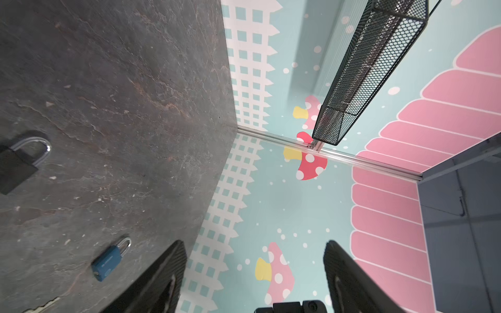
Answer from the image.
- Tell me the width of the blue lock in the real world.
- 35 mm or so.
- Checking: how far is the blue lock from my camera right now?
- I'd estimate 282 mm.
